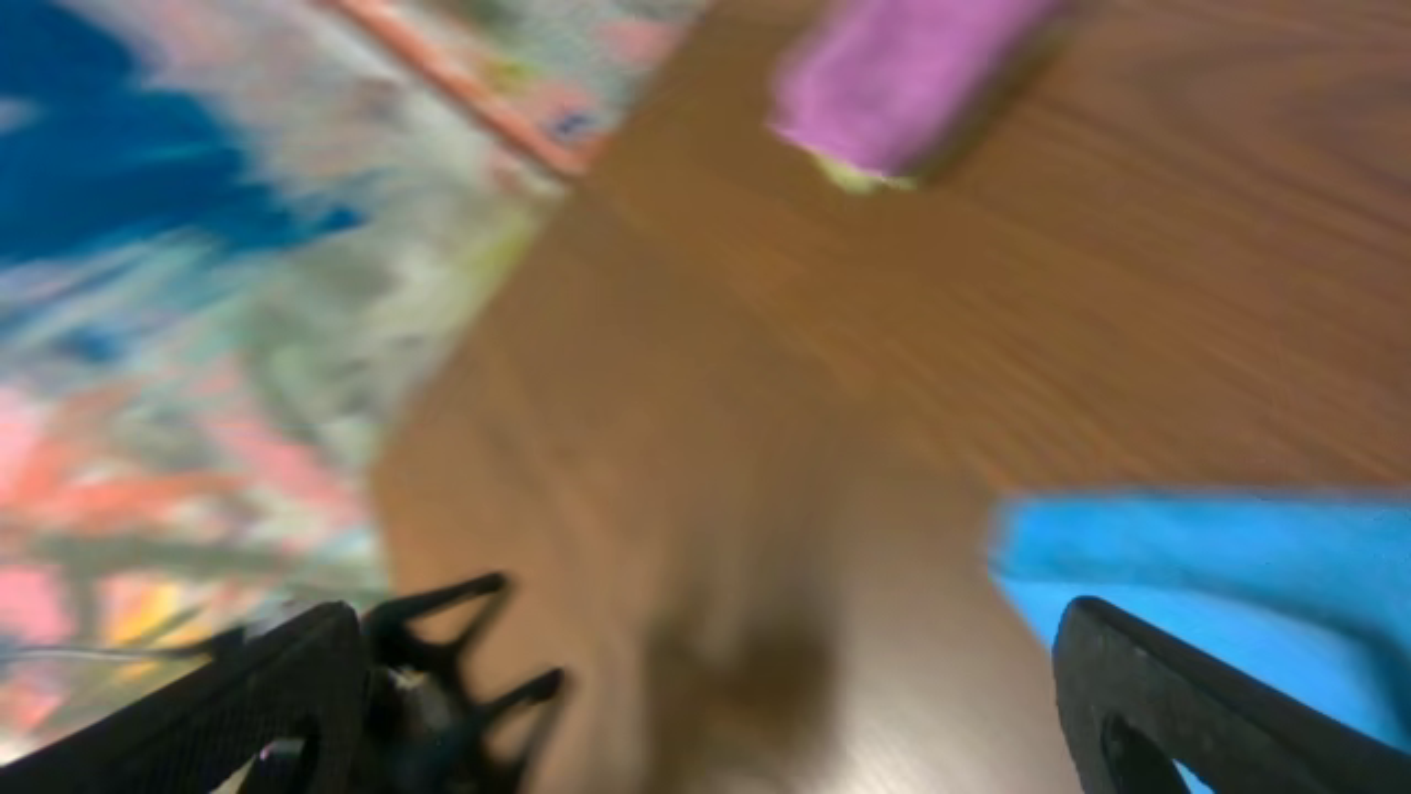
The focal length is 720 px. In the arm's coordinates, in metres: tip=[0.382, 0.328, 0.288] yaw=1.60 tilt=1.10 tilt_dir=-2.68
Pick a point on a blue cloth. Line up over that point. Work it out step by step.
Blue cloth: at (1266, 576)
Spot straight below the gripper: (1151, 751)
Offset right in the image ≈ 0.059 m
Offset up in the image ≈ 0.063 m
Image right, in the arm's axes = (cos(yaw), sin(yaw)) = (cos(1.60), sin(1.60)) = (-0.029, 1.000)
Image up, in the arm's axes = (-sin(yaw), cos(yaw)) = (-1.000, -0.029)
Move = offset right × image right + offset up × image up = 0.059 × (-0.029, 1.000) + 0.063 × (-1.000, -0.029) = (-0.065, 0.057) m
New position = tip + move = (0.382, 0.328) + (-0.065, 0.057) = (0.317, 0.385) m
Length of the move = √((-0.065)² + 0.057²) = 0.086 m
Lined up already (within 0.02 m)? 0.086 ≥ 0.02, so no
